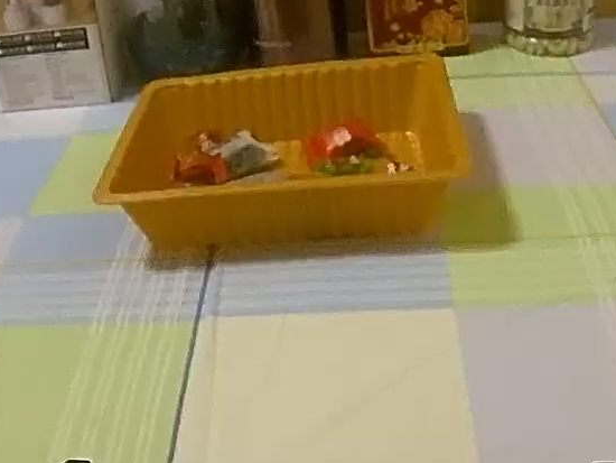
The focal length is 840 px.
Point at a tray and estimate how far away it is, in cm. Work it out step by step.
Pixel: (283, 215)
Edge pixels: (98, 182), (467, 136)
Size in the image = sqrt((467 - 98)**2 + (182 - 136)**2) = 372 px
Real size ~ 27.4 cm
Depth = focal length * real size / size in the image = 840 * 27.4 / 372 = 61.9 cm
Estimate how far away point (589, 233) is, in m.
0.61
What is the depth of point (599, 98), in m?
0.78
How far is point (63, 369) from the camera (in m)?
0.53
